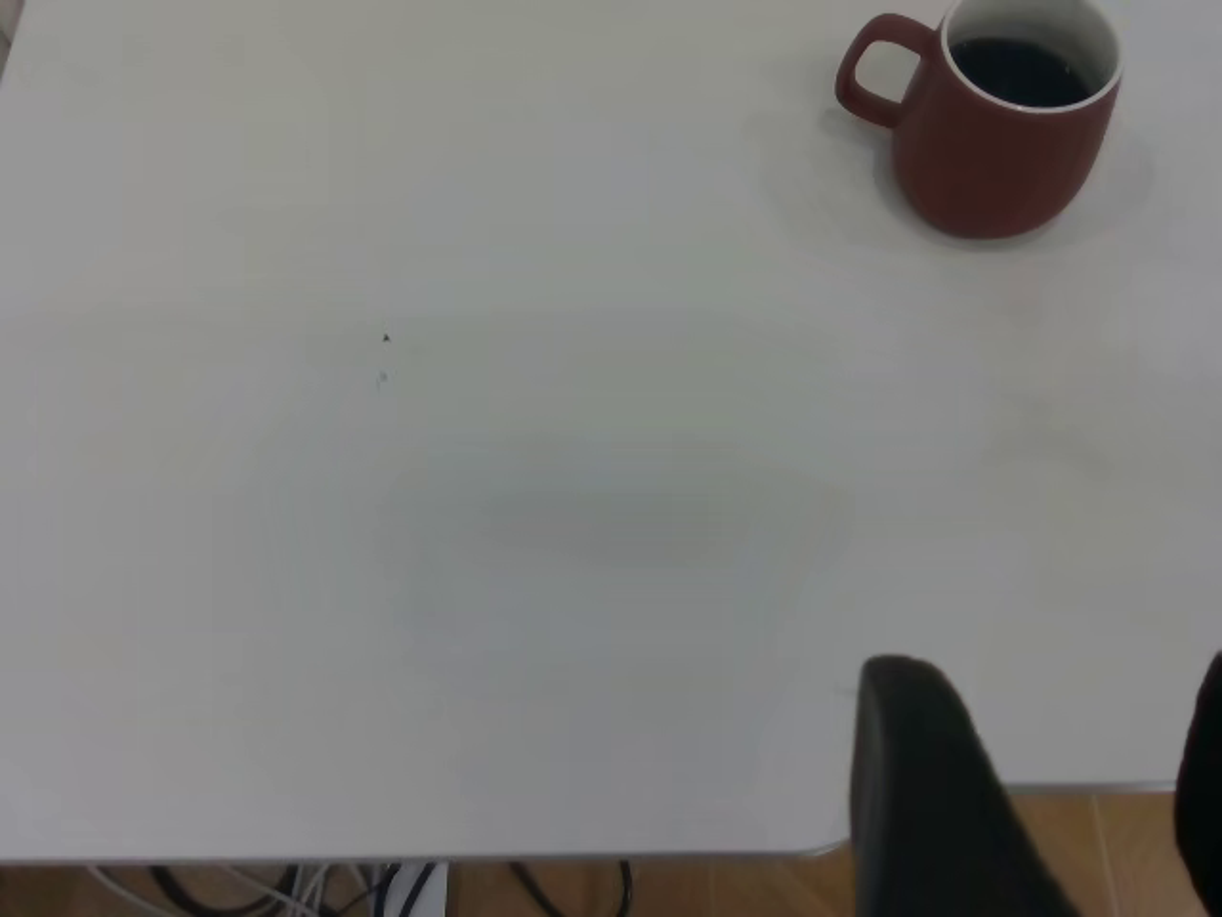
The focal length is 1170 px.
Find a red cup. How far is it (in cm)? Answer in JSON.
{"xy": [993, 125], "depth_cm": 51.1}
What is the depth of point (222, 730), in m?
0.477
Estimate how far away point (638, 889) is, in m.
1.329
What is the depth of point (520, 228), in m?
0.581
